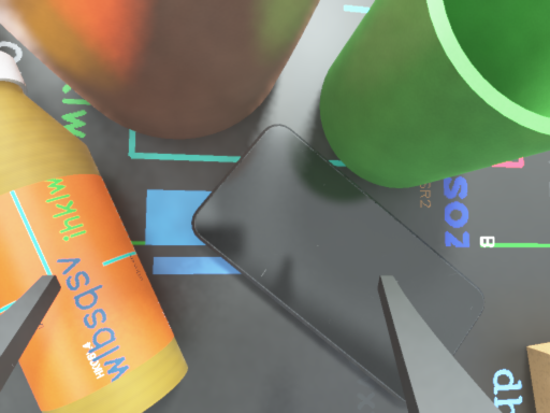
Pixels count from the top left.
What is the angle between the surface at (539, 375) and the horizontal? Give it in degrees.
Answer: 90
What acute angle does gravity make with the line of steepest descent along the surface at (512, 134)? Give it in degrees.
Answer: 0
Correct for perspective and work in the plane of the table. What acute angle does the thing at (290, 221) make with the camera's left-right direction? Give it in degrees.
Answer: 39
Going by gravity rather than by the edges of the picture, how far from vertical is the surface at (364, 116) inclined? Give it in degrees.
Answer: 0
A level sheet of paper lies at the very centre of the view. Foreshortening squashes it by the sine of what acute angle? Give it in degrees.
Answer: 80
